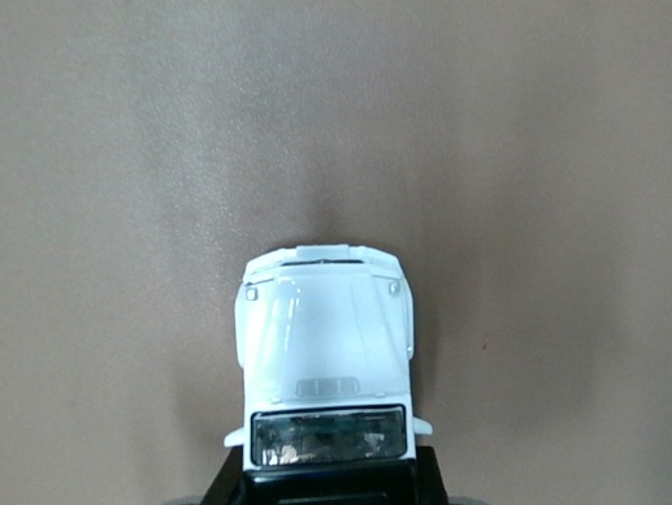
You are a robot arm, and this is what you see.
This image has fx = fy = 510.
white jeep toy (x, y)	(323,352)
